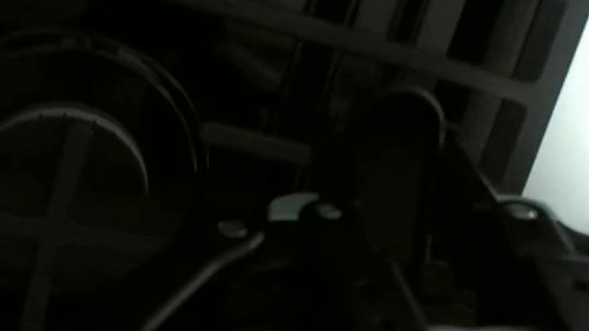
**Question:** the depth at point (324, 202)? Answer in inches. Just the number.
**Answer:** 5.2

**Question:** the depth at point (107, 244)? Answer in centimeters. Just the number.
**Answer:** 25.8

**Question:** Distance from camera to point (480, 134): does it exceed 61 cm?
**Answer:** no

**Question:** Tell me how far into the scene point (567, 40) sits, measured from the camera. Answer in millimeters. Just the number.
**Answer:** 288

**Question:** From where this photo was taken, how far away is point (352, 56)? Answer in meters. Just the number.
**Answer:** 0.271

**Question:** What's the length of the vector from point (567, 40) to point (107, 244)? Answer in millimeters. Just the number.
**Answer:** 213

